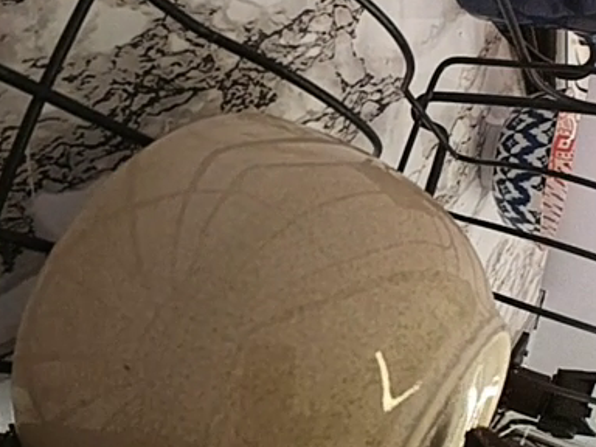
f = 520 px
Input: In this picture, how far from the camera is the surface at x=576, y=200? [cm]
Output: It's 74.8 cm away.
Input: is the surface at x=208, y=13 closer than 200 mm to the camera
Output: Yep.
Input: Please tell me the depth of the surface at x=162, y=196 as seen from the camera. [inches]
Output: The camera is 3.4 in from the surface at x=162, y=196.
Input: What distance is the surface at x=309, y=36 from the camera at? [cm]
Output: Its depth is about 17.4 cm.
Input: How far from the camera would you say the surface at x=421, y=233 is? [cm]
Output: 9.3 cm or so.
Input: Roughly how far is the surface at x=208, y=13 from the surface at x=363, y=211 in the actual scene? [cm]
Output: About 8.1 cm.
